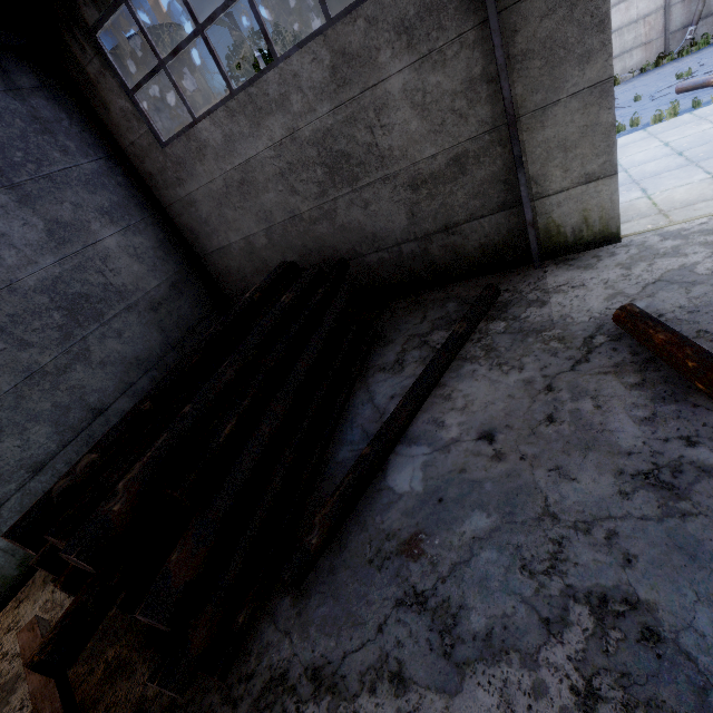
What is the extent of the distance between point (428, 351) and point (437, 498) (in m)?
2.78

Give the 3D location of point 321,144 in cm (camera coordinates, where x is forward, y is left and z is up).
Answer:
(671, 66, 399)

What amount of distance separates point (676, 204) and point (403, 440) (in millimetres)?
6849

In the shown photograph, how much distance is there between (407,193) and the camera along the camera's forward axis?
680 cm

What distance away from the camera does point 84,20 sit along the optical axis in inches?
260

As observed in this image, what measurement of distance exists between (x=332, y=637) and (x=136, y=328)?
7.35 metres

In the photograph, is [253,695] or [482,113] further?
[482,113]

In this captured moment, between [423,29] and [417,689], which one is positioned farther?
[423,29]

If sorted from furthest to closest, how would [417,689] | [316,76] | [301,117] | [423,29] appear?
[301,117] > [316,76] > [423,29] > [417,689]

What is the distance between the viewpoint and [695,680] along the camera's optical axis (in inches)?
87.4

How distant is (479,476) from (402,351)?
2961mm

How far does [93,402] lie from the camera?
7008 mm

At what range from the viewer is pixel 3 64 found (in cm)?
655

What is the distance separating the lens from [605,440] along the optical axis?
363cm

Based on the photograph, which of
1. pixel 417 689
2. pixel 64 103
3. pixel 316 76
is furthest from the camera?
pixel 64 103

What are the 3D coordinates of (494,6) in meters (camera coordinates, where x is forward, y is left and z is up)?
(4.72, -1.82, 4.64)

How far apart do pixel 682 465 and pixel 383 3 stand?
6.93 metres

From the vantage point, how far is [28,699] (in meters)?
4.13

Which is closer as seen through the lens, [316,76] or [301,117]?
[316,76]

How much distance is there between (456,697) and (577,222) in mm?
6822

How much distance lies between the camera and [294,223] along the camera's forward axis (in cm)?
793

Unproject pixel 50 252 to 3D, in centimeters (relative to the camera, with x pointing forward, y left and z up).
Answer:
(676, 580, 197)

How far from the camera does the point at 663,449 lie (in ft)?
10.9
